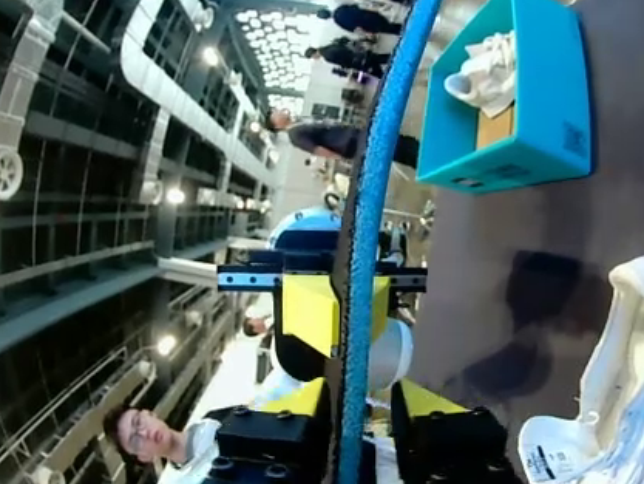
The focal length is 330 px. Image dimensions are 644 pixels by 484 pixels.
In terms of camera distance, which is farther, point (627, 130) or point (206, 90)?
point (206, 90)

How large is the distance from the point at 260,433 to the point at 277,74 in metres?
8.22

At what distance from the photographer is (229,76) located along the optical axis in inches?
271.65

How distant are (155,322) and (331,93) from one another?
6.35 m

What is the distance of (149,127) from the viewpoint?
5.22m

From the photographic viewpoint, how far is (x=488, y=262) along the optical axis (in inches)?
22.71

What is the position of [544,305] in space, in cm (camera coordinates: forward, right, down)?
(39.3, 32.7, 9.1)

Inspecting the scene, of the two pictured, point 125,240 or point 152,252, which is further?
point 152,252

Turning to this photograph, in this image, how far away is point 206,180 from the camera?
7299 mm

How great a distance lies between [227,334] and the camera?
7423mm

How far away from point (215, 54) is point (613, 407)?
7937mm

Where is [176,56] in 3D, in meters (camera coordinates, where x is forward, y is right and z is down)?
(5.268, -2.993, -3.681)

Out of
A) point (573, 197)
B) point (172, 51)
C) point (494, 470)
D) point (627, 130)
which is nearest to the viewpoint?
point (494, 470)

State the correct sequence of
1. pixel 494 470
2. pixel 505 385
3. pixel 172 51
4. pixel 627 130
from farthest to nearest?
pixel 172 51 → pixel 505 385 → pixel 627 130 → pixel 494 470

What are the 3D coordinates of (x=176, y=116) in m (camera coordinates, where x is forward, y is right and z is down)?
(5.676, -2.927, -2.478)

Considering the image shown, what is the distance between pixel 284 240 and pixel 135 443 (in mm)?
1004

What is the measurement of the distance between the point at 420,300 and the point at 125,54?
17.280 feet

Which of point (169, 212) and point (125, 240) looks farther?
point (169, 212)

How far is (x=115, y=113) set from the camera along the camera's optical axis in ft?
14.32

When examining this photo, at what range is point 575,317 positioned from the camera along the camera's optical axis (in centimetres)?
32.3

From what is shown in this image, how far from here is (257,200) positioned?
775.9cm

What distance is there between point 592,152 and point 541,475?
0.41 meters

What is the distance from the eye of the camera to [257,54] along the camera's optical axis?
6.84 m
